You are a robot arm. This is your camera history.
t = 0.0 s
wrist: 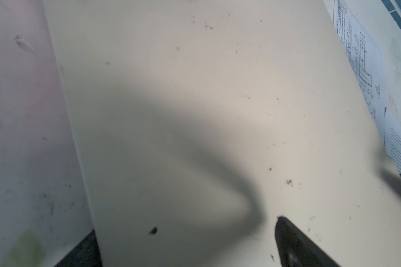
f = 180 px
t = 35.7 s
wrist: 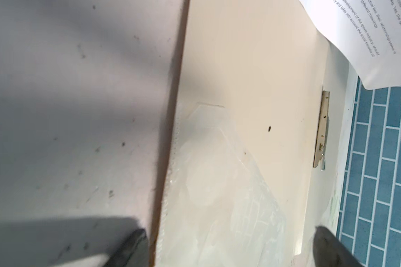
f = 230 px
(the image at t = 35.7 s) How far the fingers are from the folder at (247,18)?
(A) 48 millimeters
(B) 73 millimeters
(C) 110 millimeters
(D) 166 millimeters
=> (C) 110 millimeters
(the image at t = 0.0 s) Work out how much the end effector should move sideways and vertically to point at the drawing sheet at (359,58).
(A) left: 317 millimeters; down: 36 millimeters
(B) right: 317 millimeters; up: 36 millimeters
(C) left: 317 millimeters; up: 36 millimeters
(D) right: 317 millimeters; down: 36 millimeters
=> (B) right: 317 millimeters; up: 36 millimeters
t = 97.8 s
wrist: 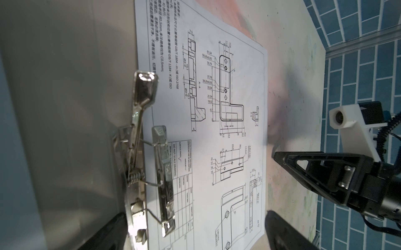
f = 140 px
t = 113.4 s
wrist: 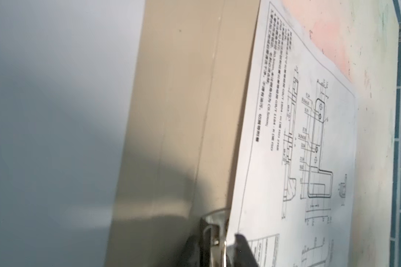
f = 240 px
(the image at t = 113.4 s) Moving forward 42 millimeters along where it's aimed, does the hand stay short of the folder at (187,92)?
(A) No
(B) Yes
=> (A) No
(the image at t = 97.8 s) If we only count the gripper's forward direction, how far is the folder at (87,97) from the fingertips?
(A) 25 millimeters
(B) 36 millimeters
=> (A) 25 millimeters
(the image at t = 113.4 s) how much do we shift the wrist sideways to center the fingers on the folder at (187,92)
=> Left: 9 millimeters
